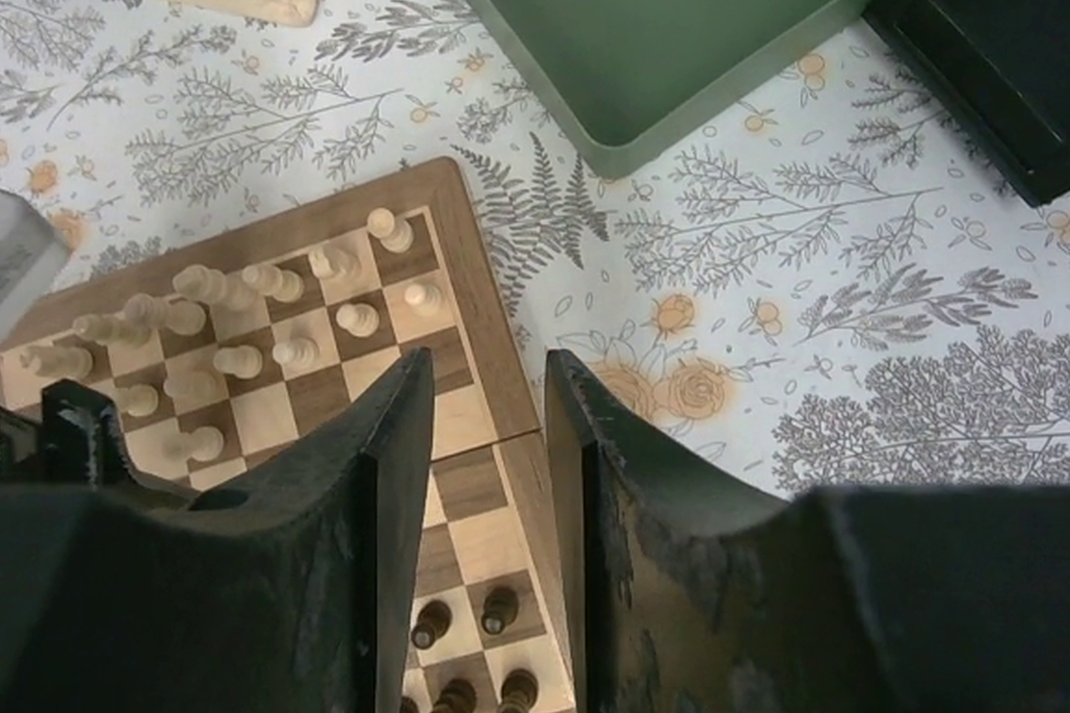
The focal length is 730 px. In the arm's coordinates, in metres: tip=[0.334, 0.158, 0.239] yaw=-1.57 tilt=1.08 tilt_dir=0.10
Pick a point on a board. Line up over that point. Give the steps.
Board: pixel (487, 418)
Going straight down, the gripper lands at: (577, 401)
Gap right in the image ≈ -0.040 m
Gap up in the image ≈ -0.008 m
Image right, in the arm's axes = (cos(yaw), sin(yaw)) = (cos(-1.57), sin(-1.57)) = (0.001, -1.000)
Image up, in the arm's axes = (-sin(yaw), cos(yaw)) = (1.000, 0.001)
Move = gap right × image right + gap up × image up = -0.040 × (0.001, -1.000) + (-0.008) × (1.000, 0.001) = (-0.008, 0.040) m
New position = tip + move = (0.334, 0.158) + (-0.008, 0.040) = (0.326, 0.198) m
Distance to move = √((-0.008)² + 0.040²) = 0.041 m
Lined up to begin with (within 0.02 m)? 0.041 ≥ 0.02, so no
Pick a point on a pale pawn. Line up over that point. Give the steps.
Pale pawn: pixel (392, 231)
Going straight down, the gripper lands at: (577, 401)
Gap right in the image ≈ -0.077 m
Gap up in the image ≈ 0.078 m
Image right, in the arm's axes = (cos(yaw), sin(yaw)) = (cos(-1.57), sin(-1.57)) = (0.001, -1.000)
Image up, in the arm's axes = (-sin(yaw), cos(yaw)) = (1.000, 0.001)
Move = gap right × image right + gap up × image up = -0.077 × (0.001, -1.000) + 0.078 × (1.000, 0.001) = (0.078, 0.077) m
New position = tip + move = (0.334, 0.158) + (0.078, 0.077) = (0.412, 0.235) m
Distance to move = √(0.078² + 0.077²) = 0.110 m
Lined up to begin with (within 0.02 m)? 0.110 ≥ 0.02, so no
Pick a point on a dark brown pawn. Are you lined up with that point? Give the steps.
Dark brown pawn: pixel (498, 611)
Going straight down, the gripper lands at: (577, 401)
Gap right in the image ≈ -0.035 m
Gap up in the image ≈ -0.093 m
Image right, in the arm's axes = (cos(yaw), sin(yaw)) = (cos(-1.57), sin(-1.57)) = (0.001, -1.000)
Image up, in the arm's axes = (-sin(yaw), cos(yaw)) = (1.000, 0.001)
Move = gap right × image right + gap up × image up = -0.035 × (0.001, -1.000) + (-0.093) × (1.000, 0.001) = (-0.093, 0.035) m
New position = tip + move = (0.334, 0.158) + (-0.093, 0.035) = (0.241, 0.193) m
Distance to move = √((-0.093)² + 0.035²) = 0.099 m
Lined up (within 0.02 m)? 0.099 ≥ 0.02, so no
